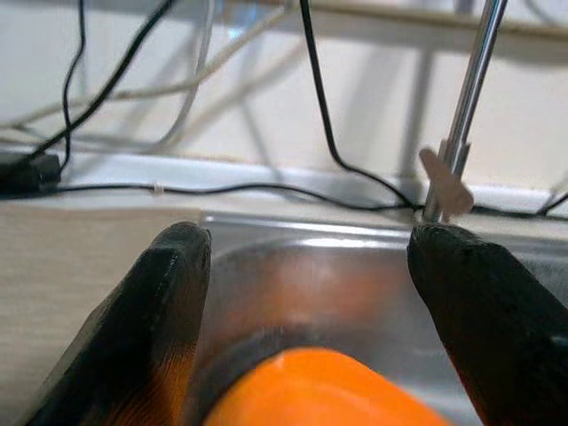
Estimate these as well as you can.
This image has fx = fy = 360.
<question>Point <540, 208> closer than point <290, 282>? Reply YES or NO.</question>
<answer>NO</answer>
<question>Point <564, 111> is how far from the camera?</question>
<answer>Around 0.415 metres</answer>
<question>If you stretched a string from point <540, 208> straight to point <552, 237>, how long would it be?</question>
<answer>Around 0.063 metres</answer>
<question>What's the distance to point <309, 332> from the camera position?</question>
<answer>Around 0.351 metres</answer>
